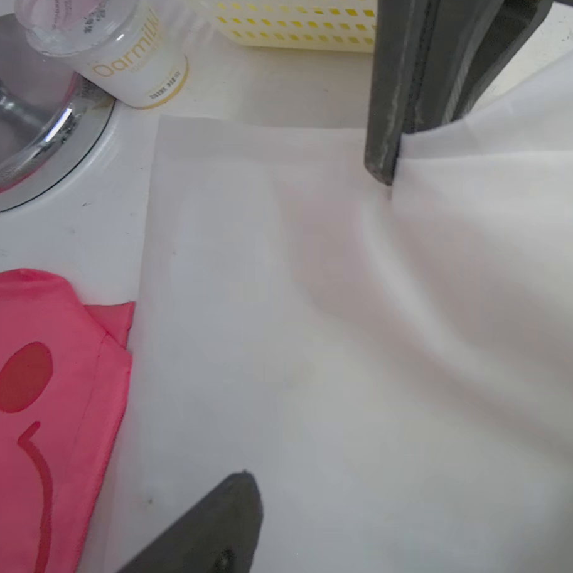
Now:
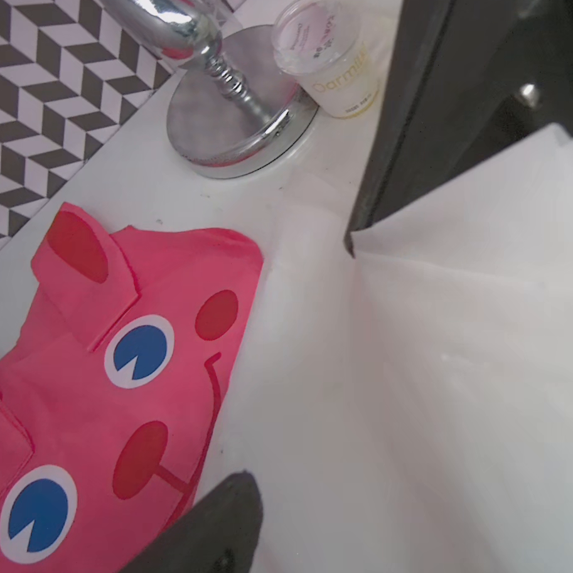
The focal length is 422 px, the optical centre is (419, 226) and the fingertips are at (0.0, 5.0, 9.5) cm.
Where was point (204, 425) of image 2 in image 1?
[34, 519]
